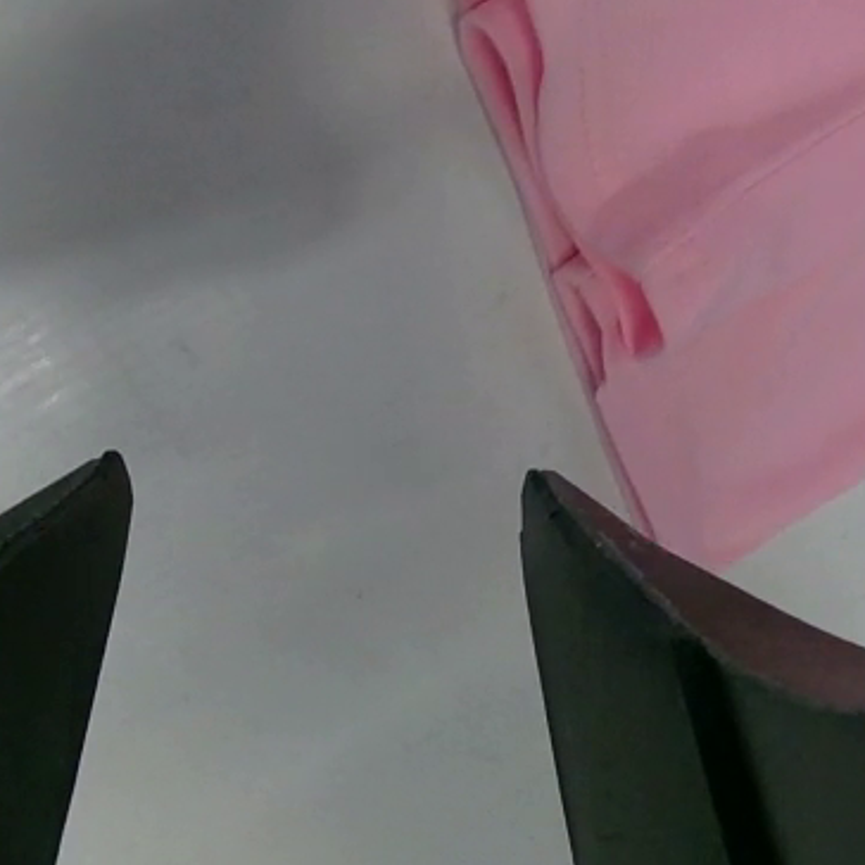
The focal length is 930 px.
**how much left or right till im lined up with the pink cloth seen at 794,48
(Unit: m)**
0.112 right

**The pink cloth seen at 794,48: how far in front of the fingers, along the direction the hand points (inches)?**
5.0

